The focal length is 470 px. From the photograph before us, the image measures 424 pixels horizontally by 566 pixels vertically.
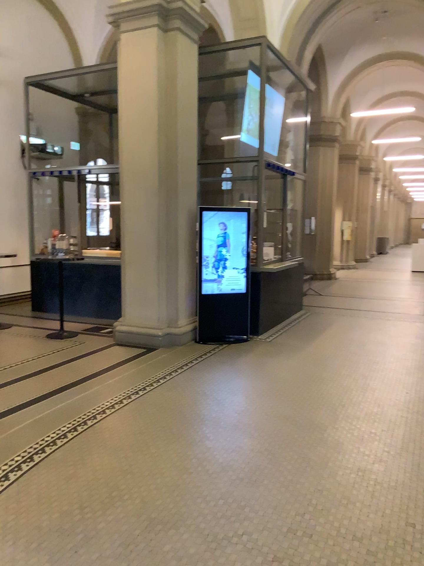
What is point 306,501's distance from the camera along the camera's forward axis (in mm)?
2639

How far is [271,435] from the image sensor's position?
3477 millimetres

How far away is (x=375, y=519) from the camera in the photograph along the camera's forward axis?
2.49 m

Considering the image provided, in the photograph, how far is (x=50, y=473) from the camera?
2914 mm

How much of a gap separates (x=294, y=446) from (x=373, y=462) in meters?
0.53

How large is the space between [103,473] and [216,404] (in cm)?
136

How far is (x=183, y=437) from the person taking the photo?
11.2ft

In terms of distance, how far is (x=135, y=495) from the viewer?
269 centimetres

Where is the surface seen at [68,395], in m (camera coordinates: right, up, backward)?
(-1.28, -1.07, -4.22)

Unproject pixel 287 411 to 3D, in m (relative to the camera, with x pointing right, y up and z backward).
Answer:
(0.63, -1.12, -3.93)

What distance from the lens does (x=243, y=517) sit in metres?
2.49

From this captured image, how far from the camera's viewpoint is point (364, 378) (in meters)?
4.66

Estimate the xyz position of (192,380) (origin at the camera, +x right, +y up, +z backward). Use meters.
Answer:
(-0.19, -1.04, -4.72)

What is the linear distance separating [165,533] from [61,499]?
671mm

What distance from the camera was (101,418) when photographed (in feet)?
12.3
